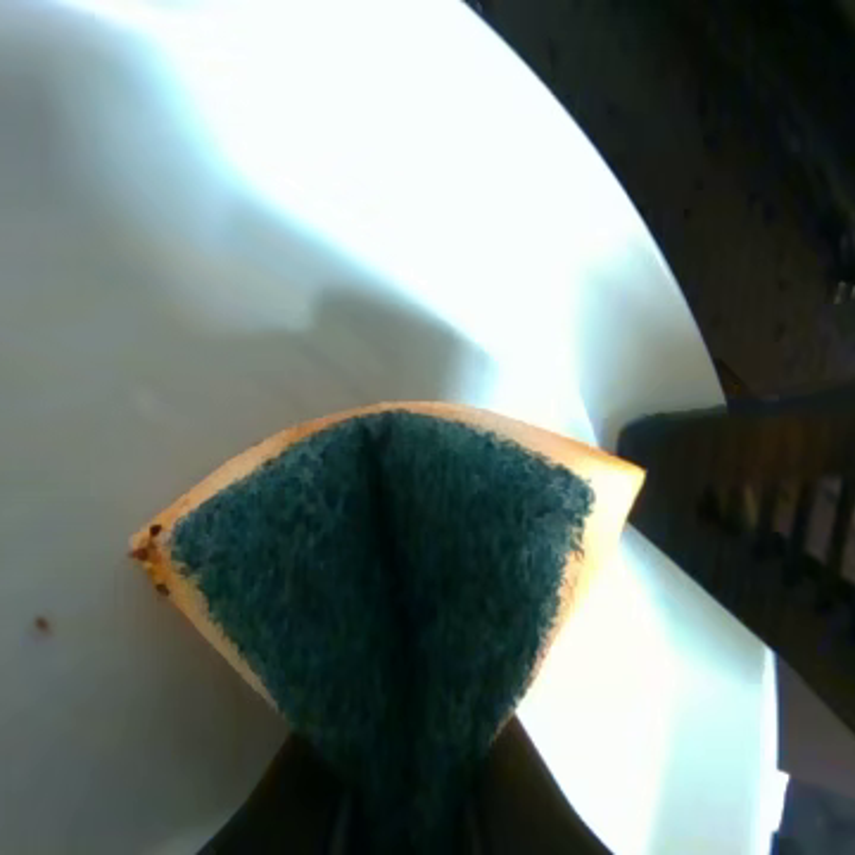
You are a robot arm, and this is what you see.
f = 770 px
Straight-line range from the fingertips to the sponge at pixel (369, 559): 0.029 m.
